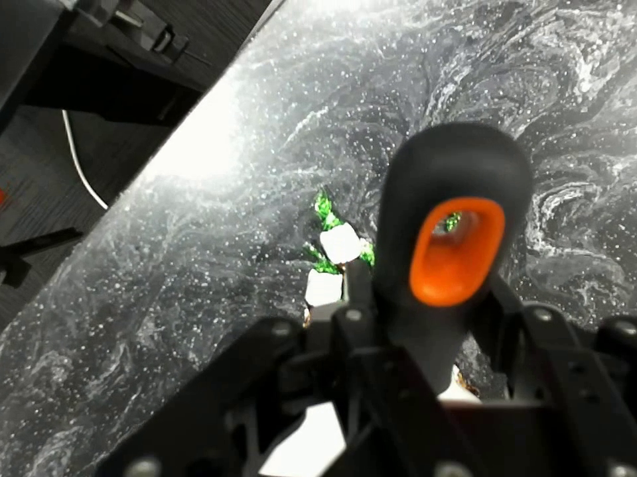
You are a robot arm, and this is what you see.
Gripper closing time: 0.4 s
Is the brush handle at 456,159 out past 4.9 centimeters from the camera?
Yep
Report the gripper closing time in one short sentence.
The gripper closing time is 0.4 s.
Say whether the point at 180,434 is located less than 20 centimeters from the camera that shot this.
Yep
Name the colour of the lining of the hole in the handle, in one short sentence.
The lining of the hole is orange.
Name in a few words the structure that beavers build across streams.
A dam
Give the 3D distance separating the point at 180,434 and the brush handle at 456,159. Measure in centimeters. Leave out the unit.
8.1
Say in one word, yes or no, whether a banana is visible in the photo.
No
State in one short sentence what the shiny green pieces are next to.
The shiny green pieces are next to small white blocky objects.
